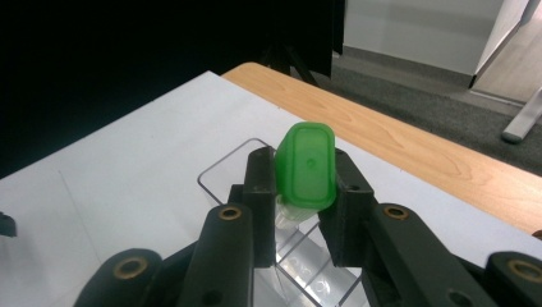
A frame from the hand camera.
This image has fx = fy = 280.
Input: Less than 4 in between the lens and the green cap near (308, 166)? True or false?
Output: True.
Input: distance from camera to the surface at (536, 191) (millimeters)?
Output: 295 mm.
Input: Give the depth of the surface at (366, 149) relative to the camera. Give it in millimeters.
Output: 373 mm.
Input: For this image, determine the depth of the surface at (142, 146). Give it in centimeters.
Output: 40.6 cm.
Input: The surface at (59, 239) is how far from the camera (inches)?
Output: 12.2 in.
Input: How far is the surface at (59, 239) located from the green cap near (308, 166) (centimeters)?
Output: 34.9 cm.
